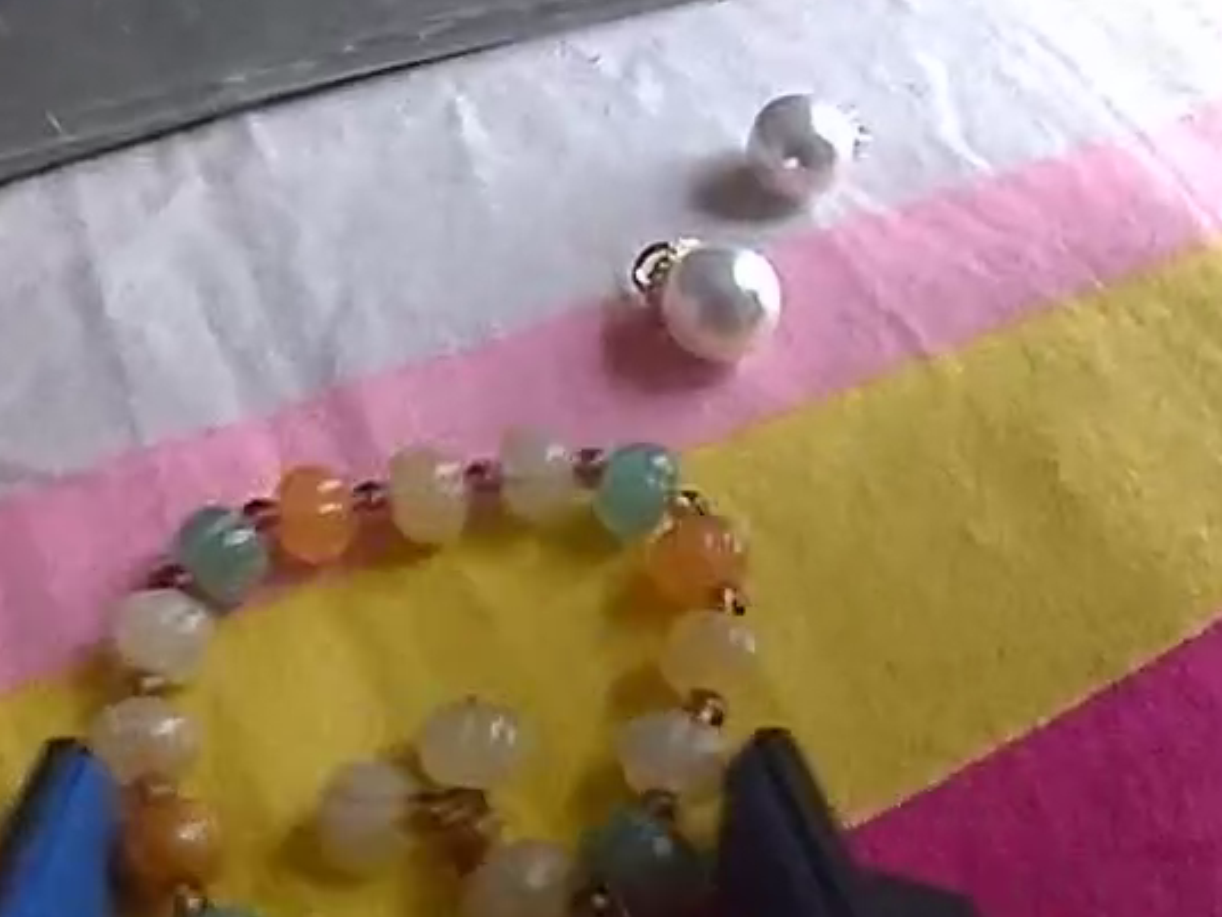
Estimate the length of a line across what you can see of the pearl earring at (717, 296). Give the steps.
Real size ≈ 1.6 cm
Edges: (663, 242), (763, 342)
Apparent size = √((763 − 663)² + (342 − 242)²) = 141 px
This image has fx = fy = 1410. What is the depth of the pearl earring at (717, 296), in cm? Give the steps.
Depth = focal length × real size / apparent size = 1410 × 1.6 / 141 = 16.0 cm
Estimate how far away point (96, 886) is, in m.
0.12
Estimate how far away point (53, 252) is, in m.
0.17
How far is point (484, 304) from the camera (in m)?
0.17
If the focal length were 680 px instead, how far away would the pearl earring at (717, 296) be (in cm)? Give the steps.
Depth = focal length × real size / apparent size = 680 × 1.6 / 141 = 7.7 cm
